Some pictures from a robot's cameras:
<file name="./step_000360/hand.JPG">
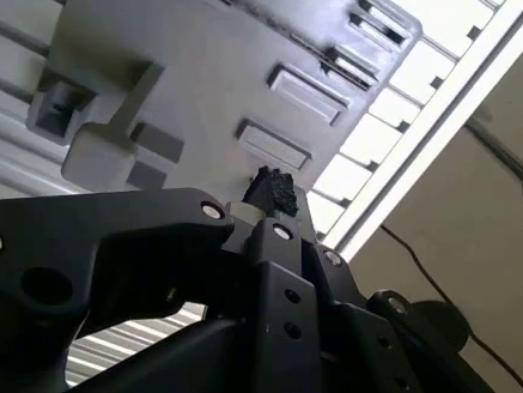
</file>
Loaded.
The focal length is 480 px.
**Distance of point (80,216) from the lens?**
roughly 0.086 meters

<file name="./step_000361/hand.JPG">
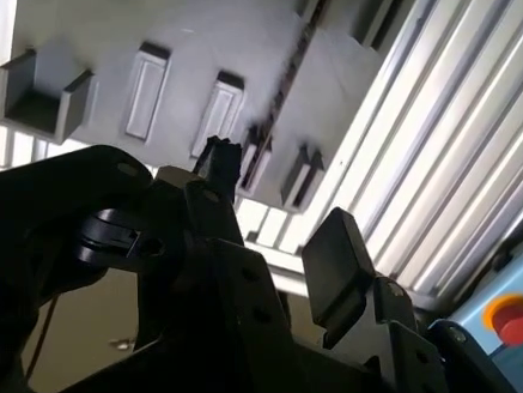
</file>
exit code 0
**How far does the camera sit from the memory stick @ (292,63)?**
roughly 0.282 meters

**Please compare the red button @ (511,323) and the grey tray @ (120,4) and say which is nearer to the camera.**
the grey tray

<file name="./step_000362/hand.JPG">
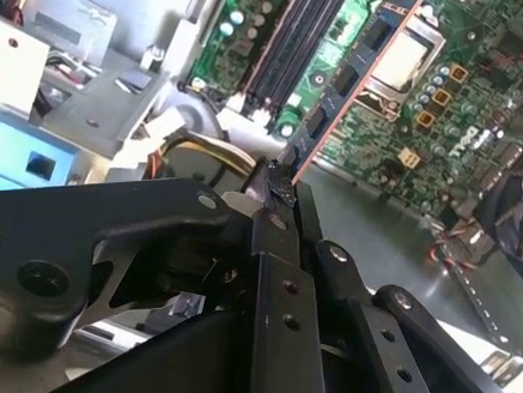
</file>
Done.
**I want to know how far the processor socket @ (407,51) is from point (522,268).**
roughly 0.159 meters

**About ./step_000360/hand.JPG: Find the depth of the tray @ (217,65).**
roughly 0.335 meters

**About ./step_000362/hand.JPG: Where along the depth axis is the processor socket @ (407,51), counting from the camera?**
roughly 0.325 meters

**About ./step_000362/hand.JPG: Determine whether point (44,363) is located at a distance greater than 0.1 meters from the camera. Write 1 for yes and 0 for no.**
0

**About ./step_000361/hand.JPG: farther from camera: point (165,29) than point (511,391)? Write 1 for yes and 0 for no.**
1

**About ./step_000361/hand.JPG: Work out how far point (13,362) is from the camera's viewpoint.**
roughly 0.063 meters

